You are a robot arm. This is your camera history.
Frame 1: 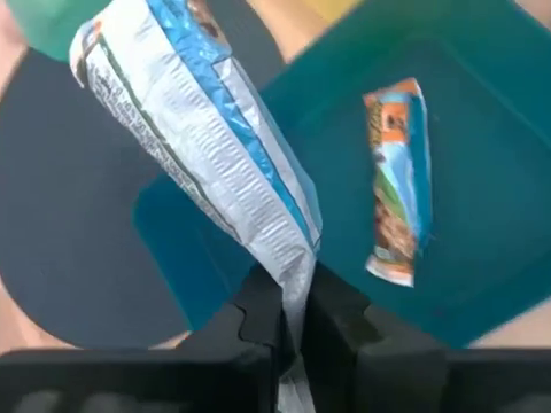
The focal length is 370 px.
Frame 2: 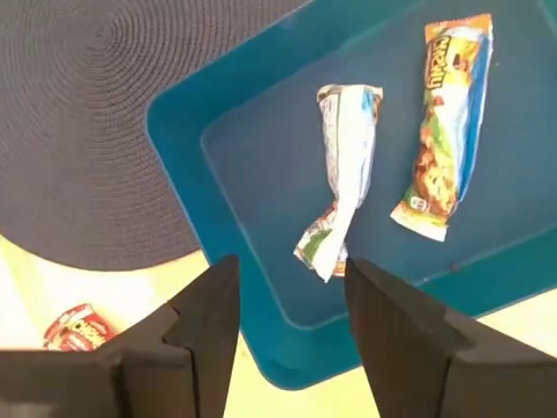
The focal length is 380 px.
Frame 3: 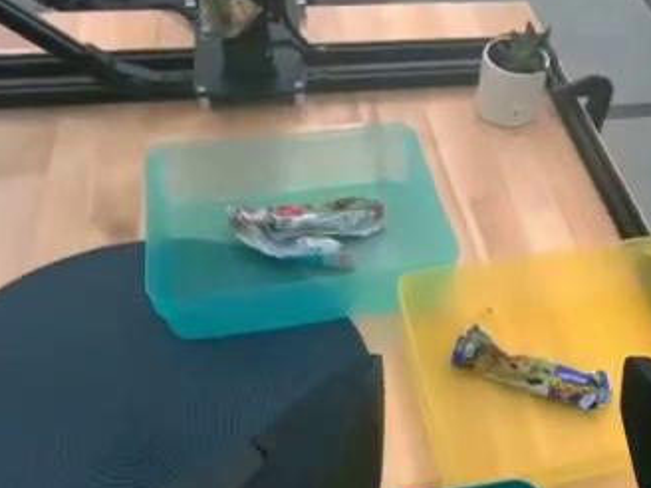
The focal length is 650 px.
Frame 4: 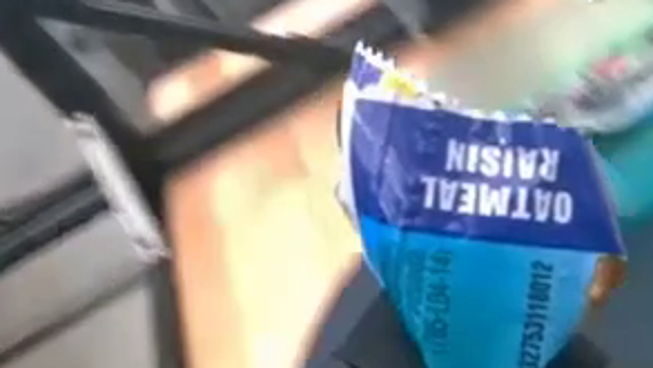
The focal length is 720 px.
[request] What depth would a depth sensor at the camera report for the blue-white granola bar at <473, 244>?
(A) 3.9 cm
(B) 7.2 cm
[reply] B
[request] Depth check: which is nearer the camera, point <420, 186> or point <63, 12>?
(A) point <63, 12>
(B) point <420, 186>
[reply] B
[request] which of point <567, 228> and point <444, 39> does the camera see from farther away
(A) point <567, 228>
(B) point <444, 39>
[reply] B
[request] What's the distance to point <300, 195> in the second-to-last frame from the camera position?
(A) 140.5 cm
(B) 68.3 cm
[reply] B
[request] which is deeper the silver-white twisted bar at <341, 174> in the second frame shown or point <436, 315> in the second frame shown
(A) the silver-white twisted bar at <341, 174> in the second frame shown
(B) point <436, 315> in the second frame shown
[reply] A
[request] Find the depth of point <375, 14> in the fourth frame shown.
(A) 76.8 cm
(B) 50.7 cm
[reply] A
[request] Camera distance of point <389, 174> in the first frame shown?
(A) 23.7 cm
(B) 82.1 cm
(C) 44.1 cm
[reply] A
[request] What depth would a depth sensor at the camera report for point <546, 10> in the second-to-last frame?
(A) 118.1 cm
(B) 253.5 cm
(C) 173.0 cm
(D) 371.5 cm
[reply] B
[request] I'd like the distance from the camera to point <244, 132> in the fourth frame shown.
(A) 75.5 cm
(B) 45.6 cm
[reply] A
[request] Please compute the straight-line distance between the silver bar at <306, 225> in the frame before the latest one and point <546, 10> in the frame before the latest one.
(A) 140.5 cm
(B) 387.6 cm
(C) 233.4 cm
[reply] C
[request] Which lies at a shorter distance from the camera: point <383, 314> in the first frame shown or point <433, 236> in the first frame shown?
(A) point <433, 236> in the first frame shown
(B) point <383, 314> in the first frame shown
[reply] B
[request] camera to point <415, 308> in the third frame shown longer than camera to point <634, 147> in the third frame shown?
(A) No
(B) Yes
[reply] A
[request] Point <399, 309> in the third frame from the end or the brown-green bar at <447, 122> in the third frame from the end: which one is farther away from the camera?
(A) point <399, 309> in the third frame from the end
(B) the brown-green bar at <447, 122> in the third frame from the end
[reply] B
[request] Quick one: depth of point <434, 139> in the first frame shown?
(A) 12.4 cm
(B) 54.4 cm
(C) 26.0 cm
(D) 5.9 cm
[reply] C
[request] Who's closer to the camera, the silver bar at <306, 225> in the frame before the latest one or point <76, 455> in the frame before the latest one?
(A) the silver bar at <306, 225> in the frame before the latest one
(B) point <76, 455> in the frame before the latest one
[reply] B
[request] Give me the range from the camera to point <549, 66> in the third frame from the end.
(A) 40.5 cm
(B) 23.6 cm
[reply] B
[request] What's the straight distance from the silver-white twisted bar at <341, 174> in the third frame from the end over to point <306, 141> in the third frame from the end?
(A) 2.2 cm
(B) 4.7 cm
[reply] B
